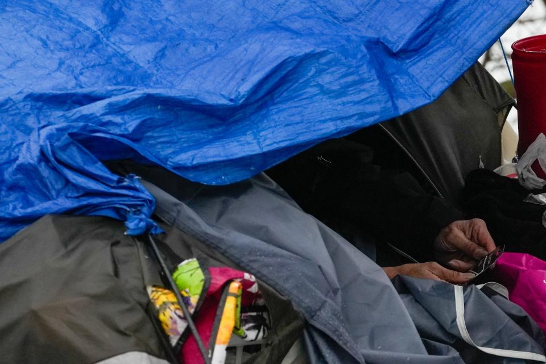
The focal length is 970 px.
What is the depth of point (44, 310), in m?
1.228
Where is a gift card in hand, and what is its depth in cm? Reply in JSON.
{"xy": [488, 260], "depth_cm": 159.2}
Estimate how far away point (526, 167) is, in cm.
181.7
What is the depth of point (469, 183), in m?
1.875
